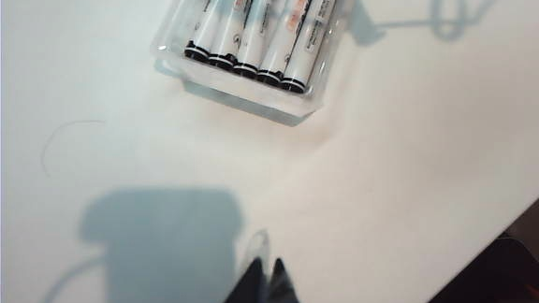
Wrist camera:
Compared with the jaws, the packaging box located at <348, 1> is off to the right.
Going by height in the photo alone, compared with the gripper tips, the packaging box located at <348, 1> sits higher.
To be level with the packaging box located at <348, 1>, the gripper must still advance 23.0 centimetres.
